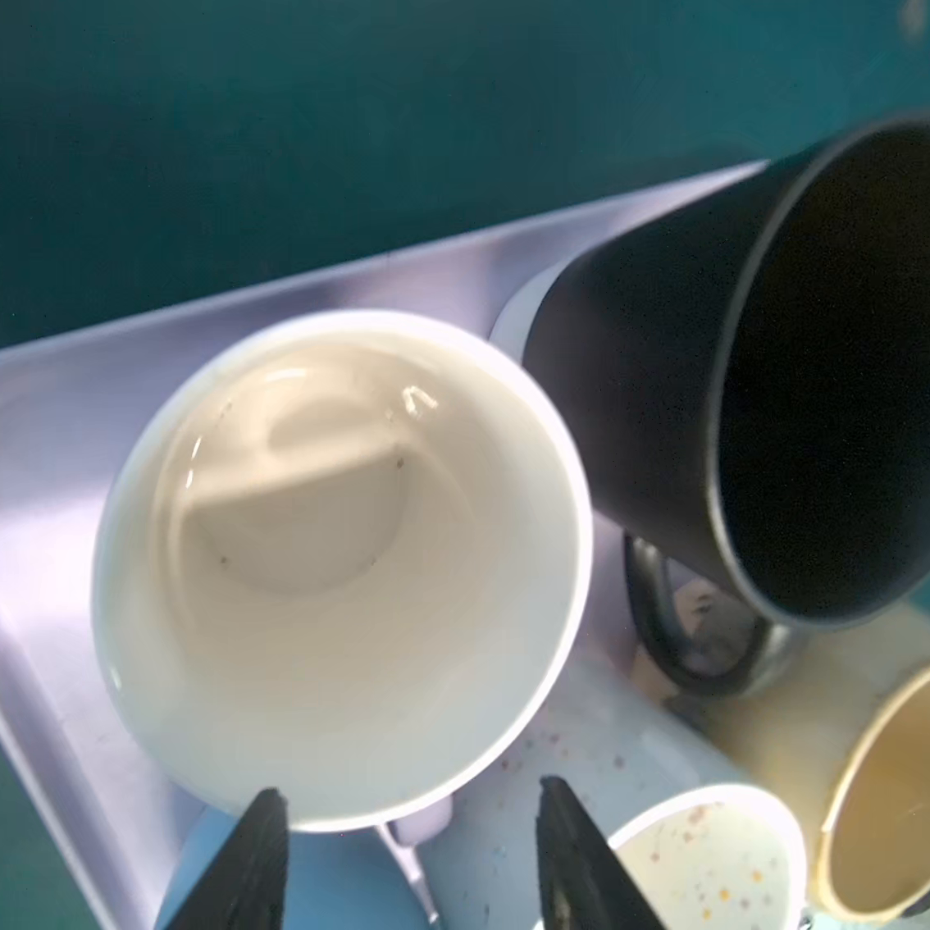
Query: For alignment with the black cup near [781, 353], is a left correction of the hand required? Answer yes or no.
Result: No.
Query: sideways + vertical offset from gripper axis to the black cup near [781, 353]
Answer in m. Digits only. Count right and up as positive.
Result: [0.105, 0.050]
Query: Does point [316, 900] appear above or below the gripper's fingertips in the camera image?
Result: Below.
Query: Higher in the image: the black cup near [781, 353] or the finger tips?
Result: The black cup near [781, 353].
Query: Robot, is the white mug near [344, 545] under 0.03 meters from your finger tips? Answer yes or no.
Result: No.
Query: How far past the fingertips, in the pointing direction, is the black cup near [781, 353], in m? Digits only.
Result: 0.090
